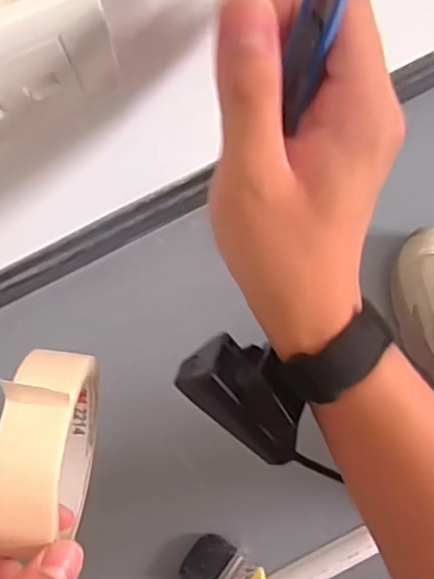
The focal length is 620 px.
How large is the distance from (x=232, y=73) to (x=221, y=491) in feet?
1.539

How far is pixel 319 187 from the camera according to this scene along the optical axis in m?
0.240

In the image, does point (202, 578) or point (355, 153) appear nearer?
point (355, 153)

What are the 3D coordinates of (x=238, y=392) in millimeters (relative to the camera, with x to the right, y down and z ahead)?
(11, 50, 294)

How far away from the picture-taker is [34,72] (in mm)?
248

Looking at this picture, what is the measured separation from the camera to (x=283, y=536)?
0.600 m

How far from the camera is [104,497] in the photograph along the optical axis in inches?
24.15

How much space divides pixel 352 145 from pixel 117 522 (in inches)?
19.34

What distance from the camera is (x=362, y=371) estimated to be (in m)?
0.267

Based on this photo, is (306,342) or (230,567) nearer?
(306,342)

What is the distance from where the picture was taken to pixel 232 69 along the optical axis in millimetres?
225

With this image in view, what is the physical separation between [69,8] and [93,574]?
526mm

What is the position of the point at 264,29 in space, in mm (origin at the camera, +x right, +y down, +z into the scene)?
(17, -87, 220)

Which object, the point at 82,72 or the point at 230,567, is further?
the point at 230,567

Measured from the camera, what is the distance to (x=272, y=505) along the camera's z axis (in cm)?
60.8

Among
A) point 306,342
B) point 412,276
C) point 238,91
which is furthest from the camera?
point 412,276

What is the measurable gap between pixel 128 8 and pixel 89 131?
9.3 centimetres

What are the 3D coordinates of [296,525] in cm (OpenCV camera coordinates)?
(8.1, 24.2, 60.3)

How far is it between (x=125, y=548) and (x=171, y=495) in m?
0.067

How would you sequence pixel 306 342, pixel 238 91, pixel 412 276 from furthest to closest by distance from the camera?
pixel 412 276
pixel 306 342
pixel 238 91

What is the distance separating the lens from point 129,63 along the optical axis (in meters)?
0.287

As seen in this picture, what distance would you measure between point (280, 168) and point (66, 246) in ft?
1.110

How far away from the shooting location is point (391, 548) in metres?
0.309
